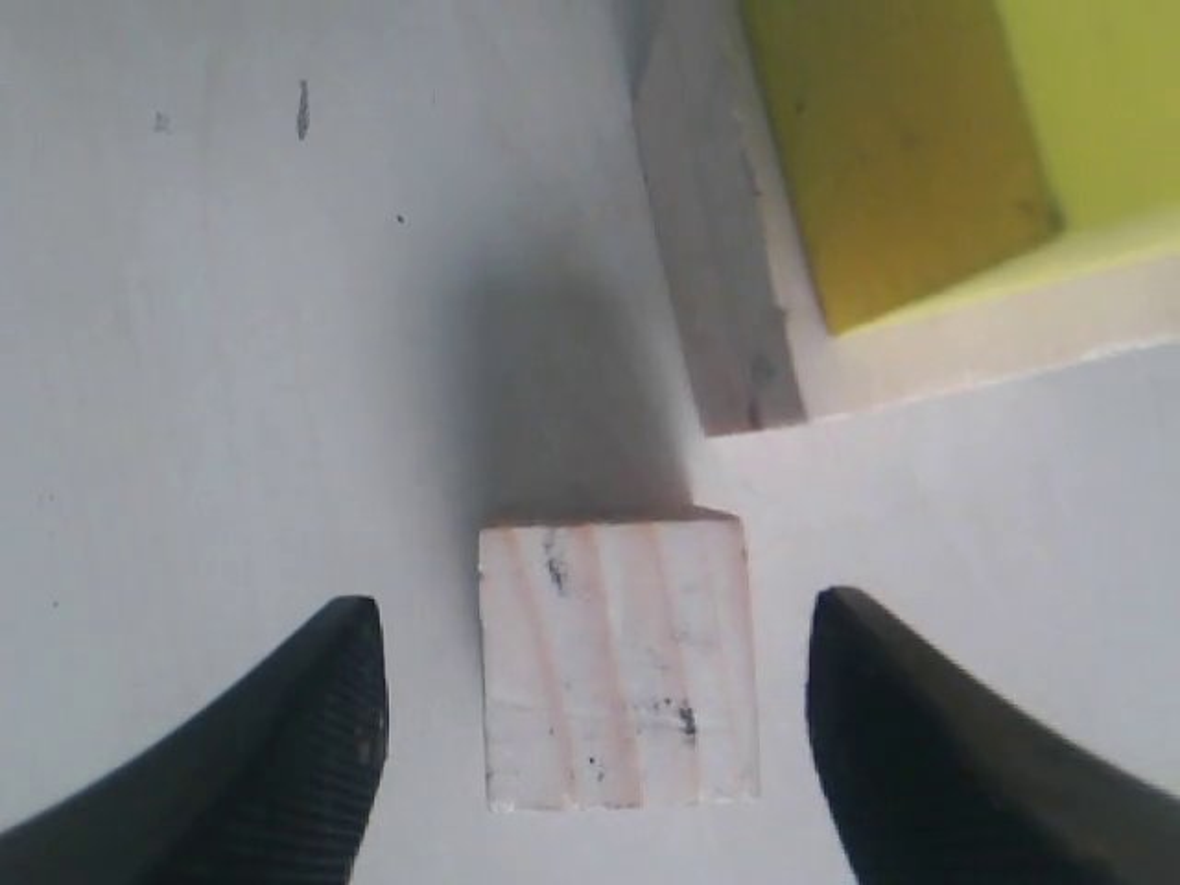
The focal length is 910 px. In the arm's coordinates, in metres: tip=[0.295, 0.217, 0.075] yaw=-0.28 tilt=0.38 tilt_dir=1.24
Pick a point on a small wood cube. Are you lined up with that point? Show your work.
Small wood cube: at (620, 701)
Going straight down, the gripper lands at: (588, 608)
Offset right in the picture ≈ 0.005 m
Offset up in the picture ≈ -0.015 m
Picture right, in the arm's axes = (cos(yaw), sin(yaw)) = (cos(-0.28), sin(-0.28)) = (0.961, -0.276)
Picture up, in the arm's axes = (-sin(yaw), cos(yaw)) = (0.276, 0.961)
Move = offset right · picture right + offset up · picture up = 0.005 · (0.961, -0.276) + (-0.015) · (0.276, 0.961) = (0.001, -0.016) m
New position = tip + move = (0.295, 0.217) + (0.001, -0.016) = (0.296, 0.201) m
Distance to move = √(0.001² + (-0.016)²) = 0.016 m
Lined up (within 0.02 m)? 0.016 < 0.02, so yes
